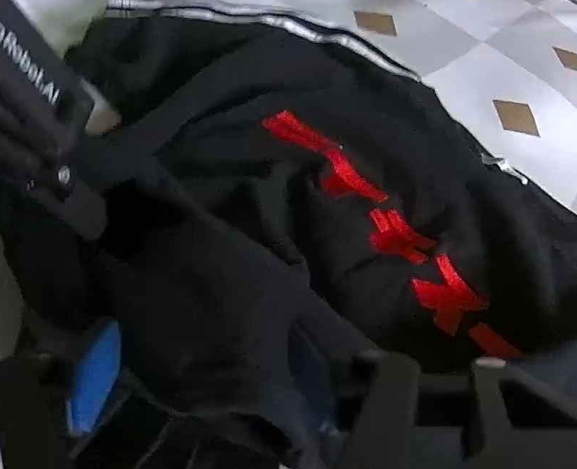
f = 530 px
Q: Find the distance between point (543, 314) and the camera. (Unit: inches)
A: Around 10.3 inches
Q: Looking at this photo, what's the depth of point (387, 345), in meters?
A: Around 0.248 meters
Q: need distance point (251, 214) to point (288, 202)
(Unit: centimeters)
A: Around 2.6 centimeters
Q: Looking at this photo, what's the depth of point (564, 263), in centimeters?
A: Around 30.1 centimeters
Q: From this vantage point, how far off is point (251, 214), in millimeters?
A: Around 271 millimeters
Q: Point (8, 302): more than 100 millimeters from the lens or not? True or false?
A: True
